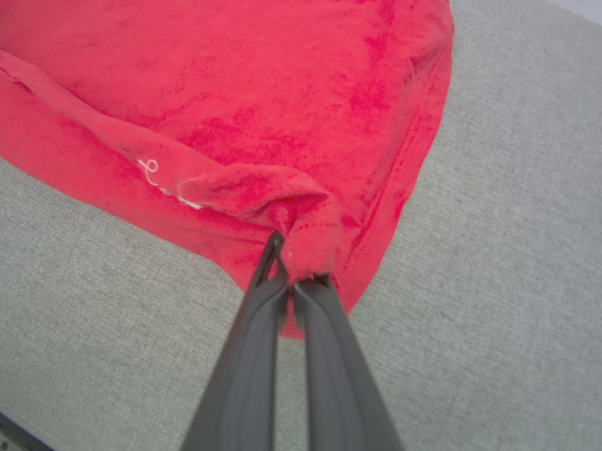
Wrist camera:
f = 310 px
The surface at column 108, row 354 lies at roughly 168 millimeters from the camera.
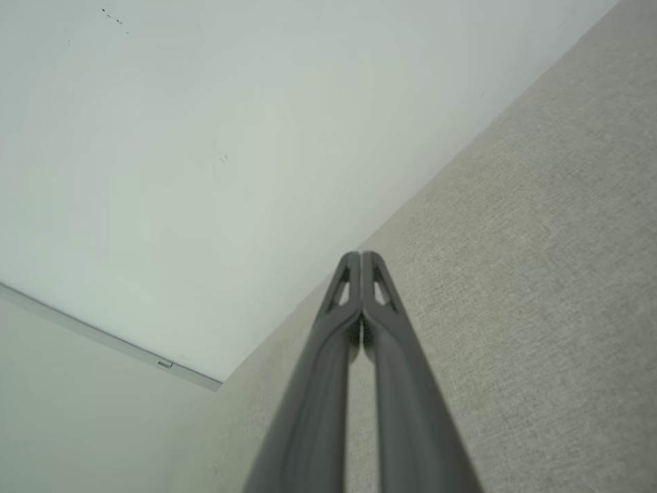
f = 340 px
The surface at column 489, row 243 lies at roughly 250 millimeters from the camera.
